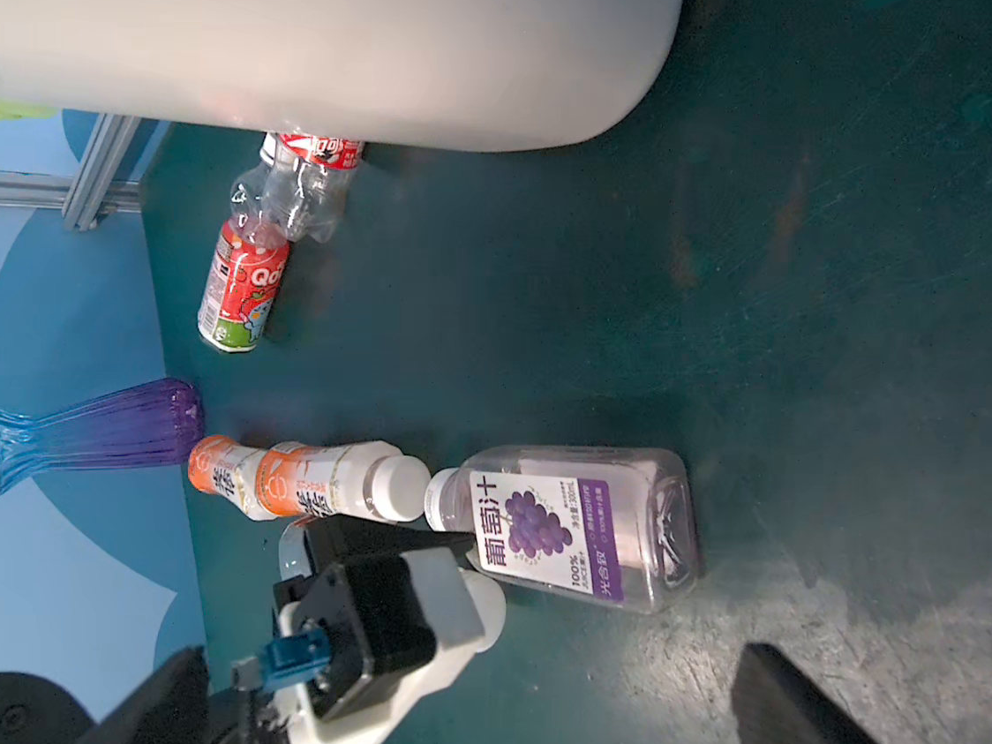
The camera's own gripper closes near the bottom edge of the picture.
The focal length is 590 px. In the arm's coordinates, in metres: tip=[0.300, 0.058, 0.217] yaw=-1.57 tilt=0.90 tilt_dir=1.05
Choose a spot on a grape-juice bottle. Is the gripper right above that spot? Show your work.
Grape-juice bottle: pixel (576, 520)
Spot straight below the gripper: (839, 449)
Gap right in the picture ≈ -0.097 m
Gap up in the picture ≈ -0.042 m
Picture right, in the arm's axes = (cos(yaw), sin(yaw)) = (cos(-1.57), sin(-1.57)) = (0.001, -1.000)
Picture up, in the arm's axes = (-sin(yaw), cos(yaw)) = (1.000, 0.001)
Move = gap right × picture right + gap up × picture up = -0.097 × (0.001, -1.000) + (-0.042) × (1.000, 0.001) = (-0.042, 0.097) m
Goal = tip + move = (0.300, 0.058) + (-0.042, 0.097) = (0.258, 0.155) m
Length of the move = √((-0.042)² + 0.097²) = 0.106 m
Lined up (within 0.02 m)? 0.106 ≥ 0.02, so no
